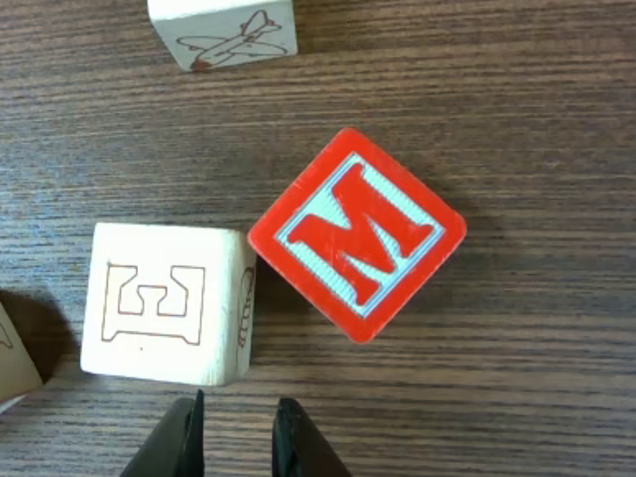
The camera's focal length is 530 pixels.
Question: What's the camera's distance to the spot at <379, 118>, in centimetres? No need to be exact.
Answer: 14 cm

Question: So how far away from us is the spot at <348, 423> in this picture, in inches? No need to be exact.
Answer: 5 in

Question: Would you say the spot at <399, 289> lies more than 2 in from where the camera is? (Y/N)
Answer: Y

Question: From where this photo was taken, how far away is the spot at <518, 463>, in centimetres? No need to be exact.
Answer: 13 cm

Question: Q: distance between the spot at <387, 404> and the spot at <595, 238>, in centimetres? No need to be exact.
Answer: 6 cm

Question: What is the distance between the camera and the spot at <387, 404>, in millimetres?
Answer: 129 mm

